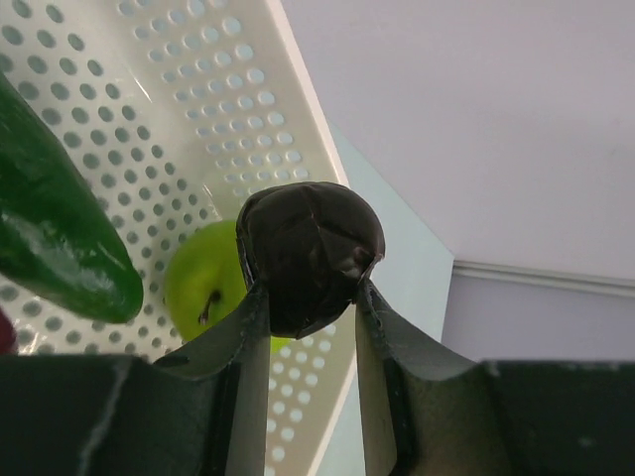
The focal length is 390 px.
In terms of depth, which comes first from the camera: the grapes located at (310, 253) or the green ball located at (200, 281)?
grapes
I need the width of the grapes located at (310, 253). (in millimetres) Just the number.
53
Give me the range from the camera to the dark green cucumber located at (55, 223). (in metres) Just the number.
0.135
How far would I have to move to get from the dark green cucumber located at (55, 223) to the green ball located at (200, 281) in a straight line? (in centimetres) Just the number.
7.4
